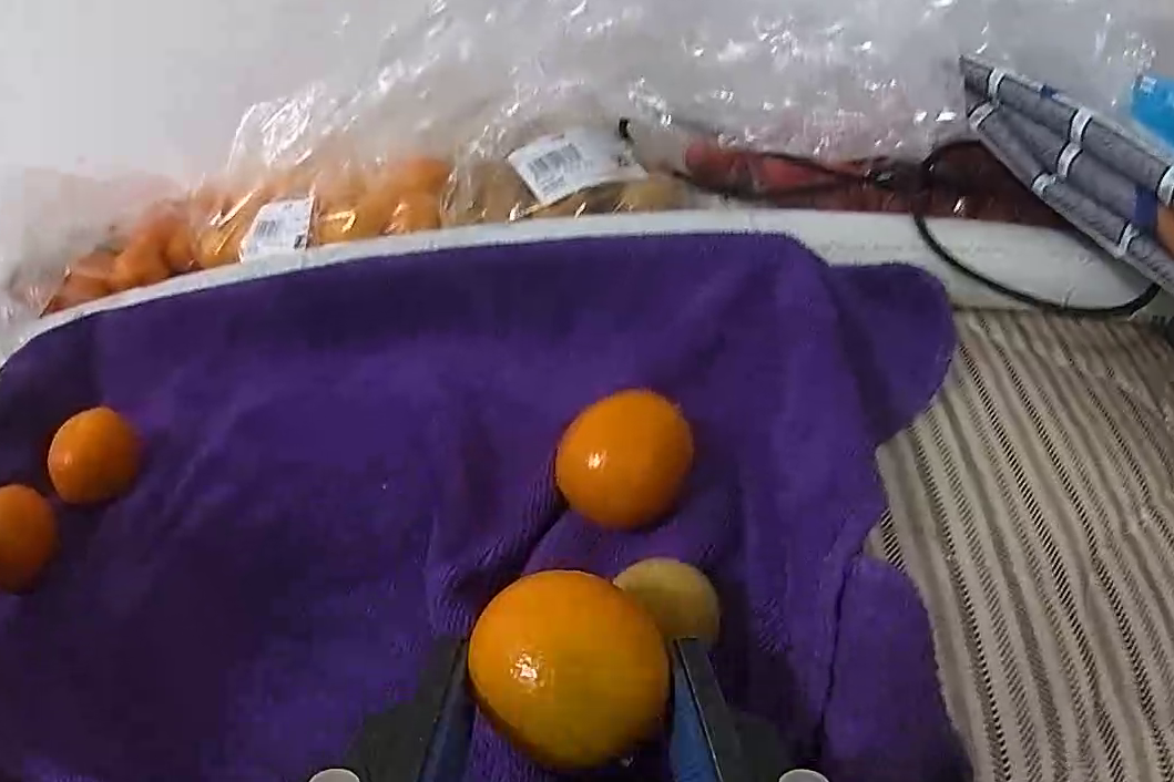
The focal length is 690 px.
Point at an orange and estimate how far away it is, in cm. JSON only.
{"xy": [570, 671], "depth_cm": 10.0}
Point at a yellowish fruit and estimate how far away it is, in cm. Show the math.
Position in the image: (675, 592)
Edges: (642, 561), (716, 638)
Size in the image = √((716 - 642)² + (638 - 561)²) = 107 px
Physical size ≈ 2.2 cm
Distance = focal length × physical size / size in the image = 690 × 2.2 / 107 = 14.2 cm
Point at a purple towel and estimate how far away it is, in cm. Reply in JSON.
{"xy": [348, 432], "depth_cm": 22.1}
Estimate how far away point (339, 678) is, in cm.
15.6
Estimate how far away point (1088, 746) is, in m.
0.11
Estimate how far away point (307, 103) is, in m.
0.34
